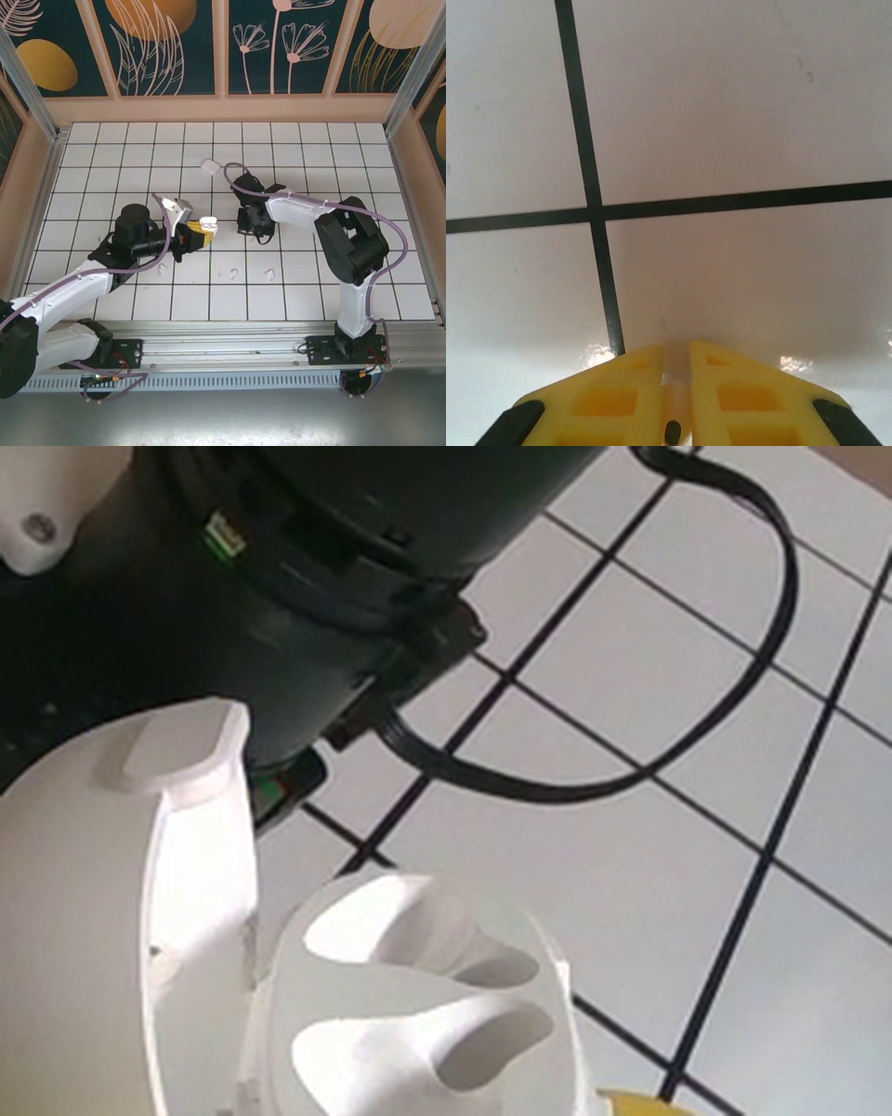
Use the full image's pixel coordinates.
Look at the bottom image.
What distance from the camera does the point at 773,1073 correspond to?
14.52 inches

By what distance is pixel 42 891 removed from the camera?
6.7 centimetres

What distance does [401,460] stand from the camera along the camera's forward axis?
0.593 ft

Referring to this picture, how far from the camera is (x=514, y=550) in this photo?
0.484 metres

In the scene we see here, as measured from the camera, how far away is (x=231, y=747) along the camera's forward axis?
0.084 metres

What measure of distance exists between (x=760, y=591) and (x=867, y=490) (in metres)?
0.143

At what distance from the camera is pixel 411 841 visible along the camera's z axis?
14.52 inches

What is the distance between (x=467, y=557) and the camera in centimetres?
19.8

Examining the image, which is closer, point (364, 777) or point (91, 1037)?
point (91, 1037)

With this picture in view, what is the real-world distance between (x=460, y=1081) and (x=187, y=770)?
0.083 ft

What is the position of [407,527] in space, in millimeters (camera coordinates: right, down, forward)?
(-6, -37, 189)

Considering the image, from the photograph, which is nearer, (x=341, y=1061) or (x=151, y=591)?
(x=341, y=1061)

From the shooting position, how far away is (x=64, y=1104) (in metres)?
0.065

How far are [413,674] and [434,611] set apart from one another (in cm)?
1.6

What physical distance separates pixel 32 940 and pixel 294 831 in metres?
0.288

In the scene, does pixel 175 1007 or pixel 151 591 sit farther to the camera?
pixel 151 591

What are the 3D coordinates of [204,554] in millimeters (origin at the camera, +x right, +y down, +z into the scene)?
(-37, -35, 199)

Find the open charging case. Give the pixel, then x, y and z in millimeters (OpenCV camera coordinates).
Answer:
[417, 1114], at (-2, 19, 76)
